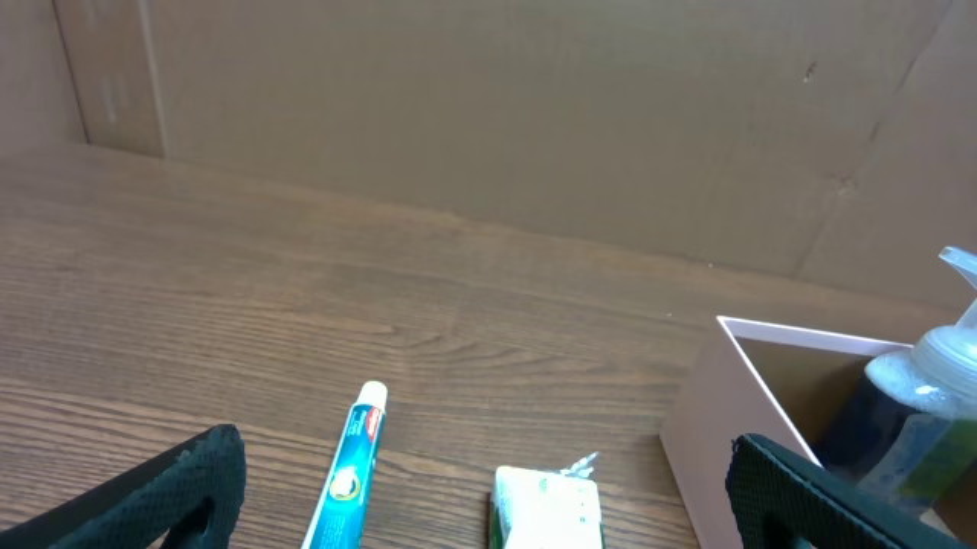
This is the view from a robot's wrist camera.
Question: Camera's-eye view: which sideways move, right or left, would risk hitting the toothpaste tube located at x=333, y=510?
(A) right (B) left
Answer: B

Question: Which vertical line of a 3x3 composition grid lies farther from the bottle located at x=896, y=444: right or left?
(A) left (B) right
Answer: A

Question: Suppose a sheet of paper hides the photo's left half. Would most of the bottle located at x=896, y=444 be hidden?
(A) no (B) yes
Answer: A

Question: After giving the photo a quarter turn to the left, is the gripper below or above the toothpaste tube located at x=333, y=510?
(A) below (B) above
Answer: B

